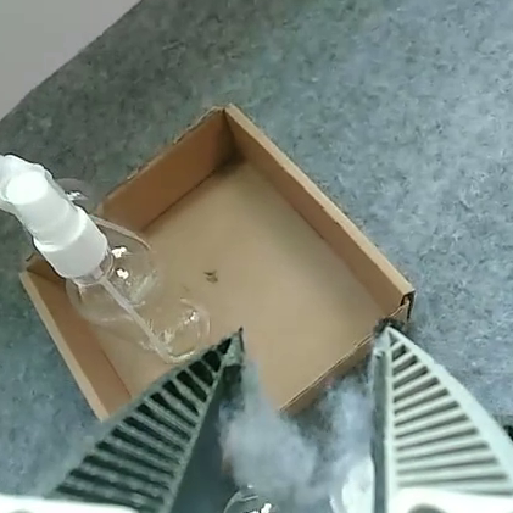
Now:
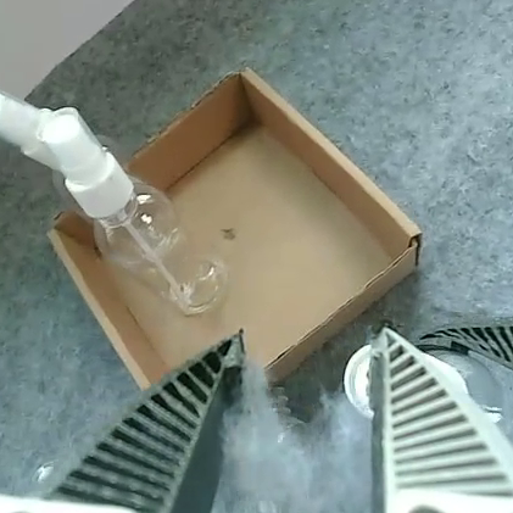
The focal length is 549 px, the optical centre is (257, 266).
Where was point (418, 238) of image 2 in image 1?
[410, 295]
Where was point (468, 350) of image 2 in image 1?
hidden
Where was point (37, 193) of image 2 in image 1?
[8, 226]
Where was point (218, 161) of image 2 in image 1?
[201, 197]
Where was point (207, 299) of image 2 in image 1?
[189, 347]
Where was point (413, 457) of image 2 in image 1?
on the gripper
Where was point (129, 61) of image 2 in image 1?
[109, 86]
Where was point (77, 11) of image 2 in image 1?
[55, 32]
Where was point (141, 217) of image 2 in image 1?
[117, 272]
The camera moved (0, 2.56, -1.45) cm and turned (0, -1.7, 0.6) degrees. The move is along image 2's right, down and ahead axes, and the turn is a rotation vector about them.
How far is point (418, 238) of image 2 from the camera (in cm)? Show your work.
Same point in image 1: (410, 295)
Lens distortion: small
With the camera's turn undone = (410, 295) rotated by (0, 1.7, -0.6) degrees = (428, 294)
Parallax in y = 294 - 238 = 56 px
Pixels from centre = 294 - 266 = 28 px
Depth = (focal length * move down - pixels from centre * move ahead) / parallax = (549 * 2.56 - 28 * (-1.45)) / 56 = (1405.44 - (-40.6)) / 56 = 1446.04 / 56 = 25.8 cm
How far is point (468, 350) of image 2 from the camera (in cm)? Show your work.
Same point in image 1: hidden, so can't triangulate
Depth by eye ~ 17.8 cm
